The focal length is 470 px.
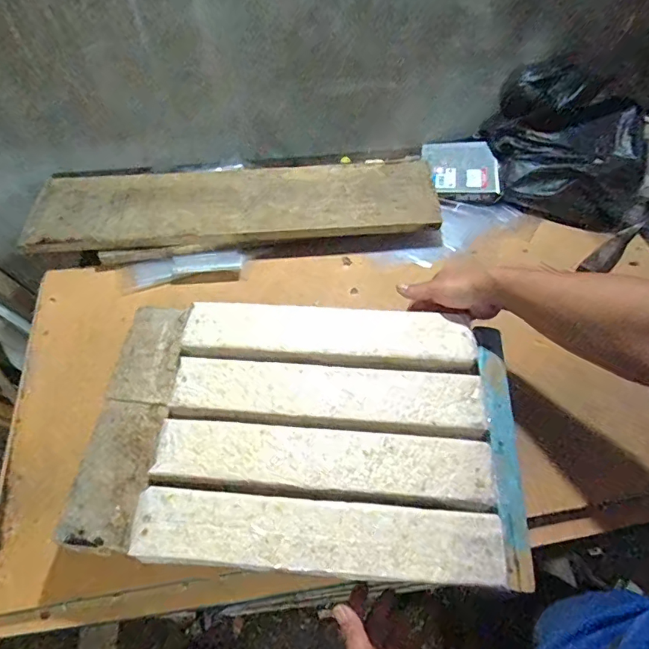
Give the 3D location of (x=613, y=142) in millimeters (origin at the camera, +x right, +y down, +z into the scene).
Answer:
(481, -303, 783)

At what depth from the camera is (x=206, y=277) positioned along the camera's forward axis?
0.779 meters

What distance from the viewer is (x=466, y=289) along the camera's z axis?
0.592 m

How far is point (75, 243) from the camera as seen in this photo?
29.85 inches

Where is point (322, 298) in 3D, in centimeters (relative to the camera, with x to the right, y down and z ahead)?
(-0.3, -4.4, 77.5)

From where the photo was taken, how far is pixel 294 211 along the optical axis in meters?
0.790

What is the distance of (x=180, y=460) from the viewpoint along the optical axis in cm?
51.2

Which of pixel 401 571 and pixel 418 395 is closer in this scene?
pixel 401 571

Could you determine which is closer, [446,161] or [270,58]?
[270,58]

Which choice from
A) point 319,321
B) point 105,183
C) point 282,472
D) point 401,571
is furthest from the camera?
point 105,183

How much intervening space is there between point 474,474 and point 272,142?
2.165 feet

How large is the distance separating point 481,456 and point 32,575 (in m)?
0.541

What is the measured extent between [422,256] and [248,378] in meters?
0.411

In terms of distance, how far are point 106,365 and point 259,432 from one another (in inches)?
12.56

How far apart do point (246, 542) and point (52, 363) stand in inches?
17.63

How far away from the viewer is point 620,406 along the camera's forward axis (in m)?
0.660

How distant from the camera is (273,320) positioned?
62.0 centimetres

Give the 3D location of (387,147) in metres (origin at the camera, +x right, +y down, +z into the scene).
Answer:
(0.124, -0.351, 0.925)

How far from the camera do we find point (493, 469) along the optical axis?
51.2 centimetres

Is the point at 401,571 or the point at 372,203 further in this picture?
the point at 372,203

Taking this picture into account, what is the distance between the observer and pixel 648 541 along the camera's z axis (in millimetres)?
560

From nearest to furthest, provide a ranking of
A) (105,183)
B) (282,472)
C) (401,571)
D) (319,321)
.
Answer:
(401,571)
(282,472)
(319,321)
(105,183)

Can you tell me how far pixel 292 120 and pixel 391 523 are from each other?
68.3 cm
